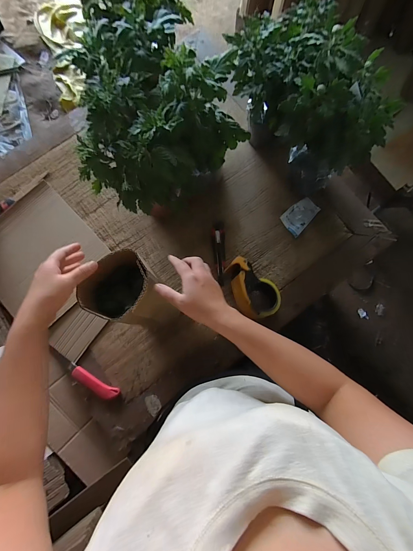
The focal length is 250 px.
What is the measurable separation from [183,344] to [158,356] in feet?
0.26

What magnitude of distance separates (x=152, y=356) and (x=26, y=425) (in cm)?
42.7

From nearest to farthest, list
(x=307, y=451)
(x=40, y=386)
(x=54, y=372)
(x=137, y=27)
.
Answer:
(x=307, y=451), (x=40, y=386), (x=137, y=27), (x=54, y=372)

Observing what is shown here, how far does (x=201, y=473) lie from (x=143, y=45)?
0.76 m

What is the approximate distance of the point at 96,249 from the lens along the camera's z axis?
77.2cm

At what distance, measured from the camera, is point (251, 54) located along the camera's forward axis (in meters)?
0.56

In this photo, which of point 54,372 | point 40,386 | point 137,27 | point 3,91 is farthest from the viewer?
point 3,91

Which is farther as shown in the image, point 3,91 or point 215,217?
point 3,91

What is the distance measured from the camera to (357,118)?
50.3 cm

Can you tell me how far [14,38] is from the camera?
5.385 ft

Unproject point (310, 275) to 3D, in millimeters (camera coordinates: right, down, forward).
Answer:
(309, 1, 729)

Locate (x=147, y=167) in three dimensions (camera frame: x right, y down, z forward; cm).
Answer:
(-11.6, -21.3, 51.2)

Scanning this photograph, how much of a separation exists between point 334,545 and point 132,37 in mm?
794

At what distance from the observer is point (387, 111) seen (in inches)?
20.59

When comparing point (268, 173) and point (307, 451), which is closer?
point (307, 451)

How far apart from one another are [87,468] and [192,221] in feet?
2.44

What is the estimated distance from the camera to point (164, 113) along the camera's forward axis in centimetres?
50.6

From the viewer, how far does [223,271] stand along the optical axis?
2.407ft

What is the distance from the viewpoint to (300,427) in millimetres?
201

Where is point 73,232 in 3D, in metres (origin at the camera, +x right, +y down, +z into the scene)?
(-0.413, -0.133, 0.804)

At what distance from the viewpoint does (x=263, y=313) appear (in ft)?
2.10

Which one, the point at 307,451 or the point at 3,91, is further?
the point at 3,91

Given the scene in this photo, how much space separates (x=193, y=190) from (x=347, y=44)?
44.0 cm
